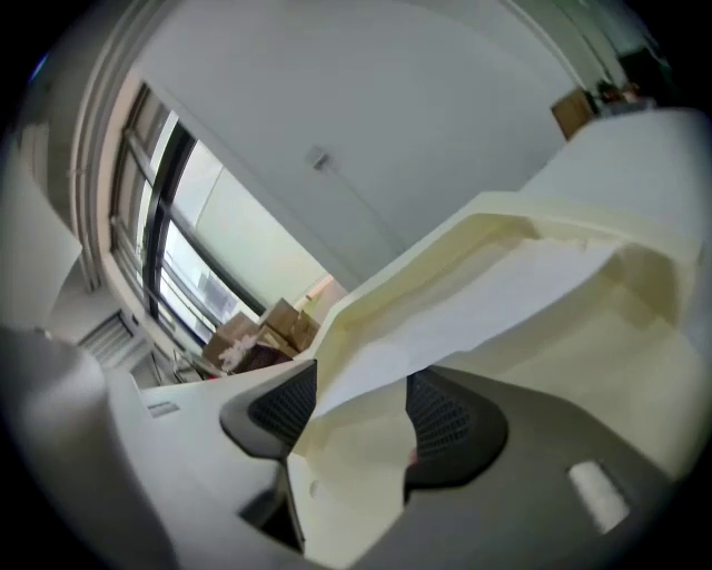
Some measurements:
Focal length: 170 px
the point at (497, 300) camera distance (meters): 0.132
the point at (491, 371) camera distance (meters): 0.099
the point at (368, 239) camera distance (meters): 0.802
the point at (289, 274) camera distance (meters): 1.301
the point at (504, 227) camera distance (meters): 0.138
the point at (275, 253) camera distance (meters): 1.229
